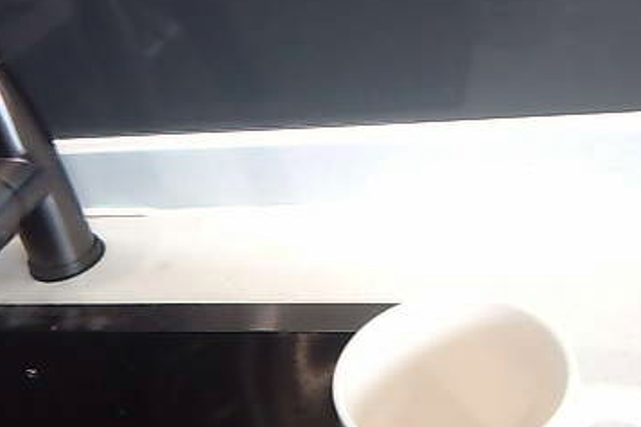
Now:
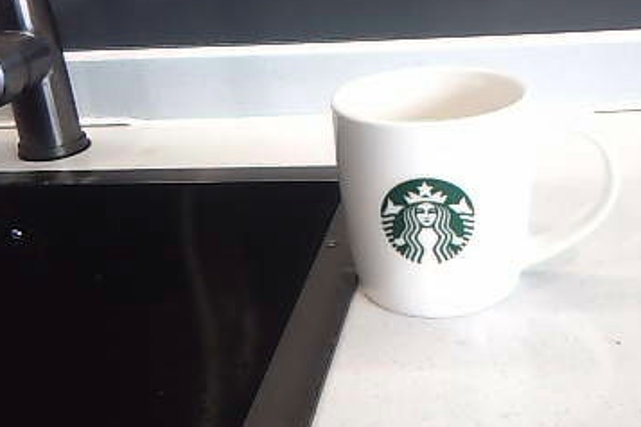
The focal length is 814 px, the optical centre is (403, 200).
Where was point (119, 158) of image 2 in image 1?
[133, 280]
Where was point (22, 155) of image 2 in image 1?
[33, 274]
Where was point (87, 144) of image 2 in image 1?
[101, 252]
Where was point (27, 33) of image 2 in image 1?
[17, 159]
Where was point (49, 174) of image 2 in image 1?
[58, 312]
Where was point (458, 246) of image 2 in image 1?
out of view
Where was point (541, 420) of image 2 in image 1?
out of view
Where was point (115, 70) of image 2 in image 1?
[125, 158]
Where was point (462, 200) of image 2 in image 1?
out of view
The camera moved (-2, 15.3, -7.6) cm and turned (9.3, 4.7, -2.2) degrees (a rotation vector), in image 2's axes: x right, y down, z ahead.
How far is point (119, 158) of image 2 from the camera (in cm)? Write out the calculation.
Same point in image 1: (133, 280)
Lens distortion: small
With the camera's turn undone = (133, 280) rotated by (-9.3, -4.7, 2.2) degrees = (42, 409)
Parallax in y = 409 - 158 = 251 px
Pixels from centre = 409 - 200 = 209 px
Depth = (focal length × move down - pixels from centre × move ahead) / parallax = (814 × 15.3 - 209 × (-7.6)) / 251 = (12454.2 - (-1588.4)) / 251 = 14042.6 / 251 = 55.9 cm
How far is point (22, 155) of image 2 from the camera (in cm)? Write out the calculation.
Same point in image 1: (33, 274)
Lens distortion: small
With the camera's turn undone = (33, 274) rotated by (-9.3, -4.7, 2.2) degrees = (-68, 400)
Parallax in y = 400 - 155 = 245 px
Pixels from centre = 400 - 200 = 200 px
Depth = (focal length × move down - pixels from centre × move ahead) / parallax = (814 × 15.3 - 200 × (-7.6)) / 245 = (12454.2 - (-1520)) / 245 = 13974.2 / 245 = 57.0 cm
